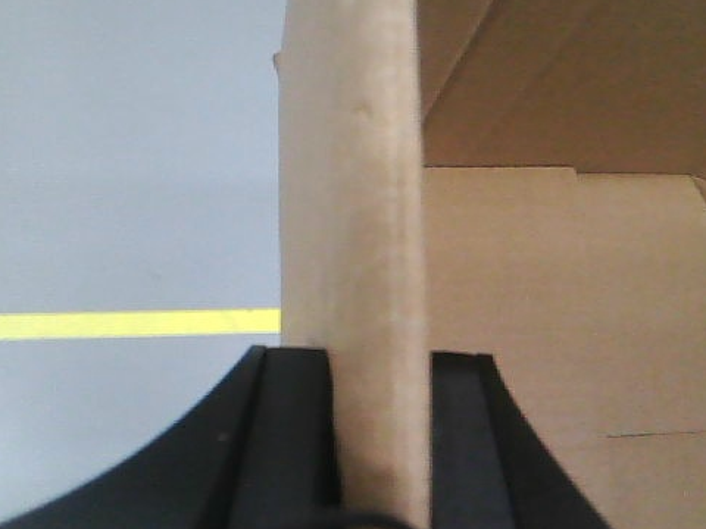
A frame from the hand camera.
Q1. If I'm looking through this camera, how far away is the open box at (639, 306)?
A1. approx. 359 mm

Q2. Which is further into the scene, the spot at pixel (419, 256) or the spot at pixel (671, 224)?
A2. the spot at pixel (671, 224)

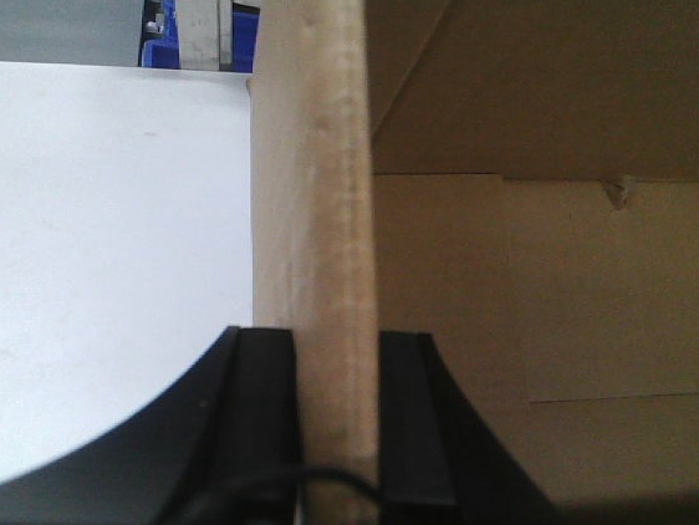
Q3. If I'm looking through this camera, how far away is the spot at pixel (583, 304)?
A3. approx. 374 mm

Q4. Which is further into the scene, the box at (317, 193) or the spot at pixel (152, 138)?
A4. the spot at pixel (152, 138)

